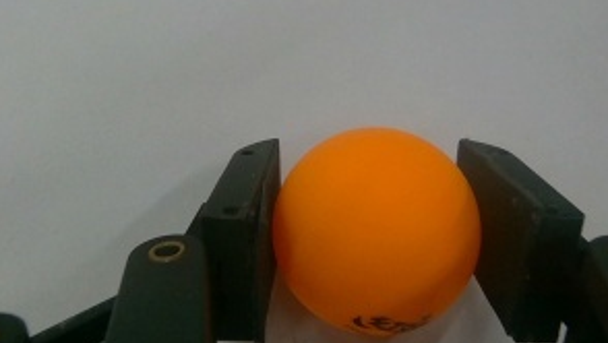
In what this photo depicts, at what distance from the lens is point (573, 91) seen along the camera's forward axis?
140mm

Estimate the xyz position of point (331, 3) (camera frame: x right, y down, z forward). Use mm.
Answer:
(10, -58, 153)

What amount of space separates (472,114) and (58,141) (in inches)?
4.56

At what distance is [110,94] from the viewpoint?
12.8 centimetres

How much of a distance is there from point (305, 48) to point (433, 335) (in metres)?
0.091

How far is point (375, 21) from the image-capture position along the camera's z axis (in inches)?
5.90

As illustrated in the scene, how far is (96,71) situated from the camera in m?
0.132

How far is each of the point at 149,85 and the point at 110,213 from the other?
0.040m

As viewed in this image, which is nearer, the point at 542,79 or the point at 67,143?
the point at 67,143

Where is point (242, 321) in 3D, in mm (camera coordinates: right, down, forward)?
(-10, 25, 75)

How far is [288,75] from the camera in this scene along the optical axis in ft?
0.445

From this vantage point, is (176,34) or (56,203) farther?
(176,34)

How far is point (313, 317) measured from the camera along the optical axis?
0.101 metres

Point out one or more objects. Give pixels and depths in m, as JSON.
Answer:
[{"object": "orange ping-pong ball", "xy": [379, 230], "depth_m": 0.069}]

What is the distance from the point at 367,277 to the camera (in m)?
0.068

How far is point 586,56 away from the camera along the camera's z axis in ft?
0.487

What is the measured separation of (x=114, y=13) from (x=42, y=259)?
81mm

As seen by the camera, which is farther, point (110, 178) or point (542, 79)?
point (542, 79)
